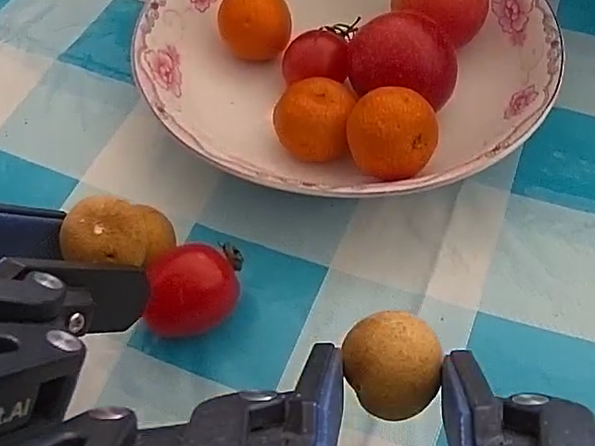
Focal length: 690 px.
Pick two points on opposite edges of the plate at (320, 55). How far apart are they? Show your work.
Physical span ≈ 18.1 cm
Edges: (132, 55), (562, 55)
Apparent span = 562 − 132 = 430 px
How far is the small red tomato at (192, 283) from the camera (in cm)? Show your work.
Physical span ≈ 3.1 cm
Edges: (189, 335), (195, 243)
Apparent span = √((195 − 189)² + (335 − 243)²) = 92 px
Distance from the camera = focal length × physical span / apparent span = 690 × 3.1 / 92 = 23.2 cm
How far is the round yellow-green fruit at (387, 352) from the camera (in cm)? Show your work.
Physical span ≈ 2.3 cm
Edges: (368, 317), (421, 410)
Apparent span = √((421 − 368)² + (410 − 317)²) = 107 px
Distance from the camera = focal length × physical span / apparent span = 690 × 2.3 / 107 = 14.8 cm
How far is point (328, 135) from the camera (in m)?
0.26
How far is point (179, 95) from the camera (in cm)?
27.8
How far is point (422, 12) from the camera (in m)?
0.29
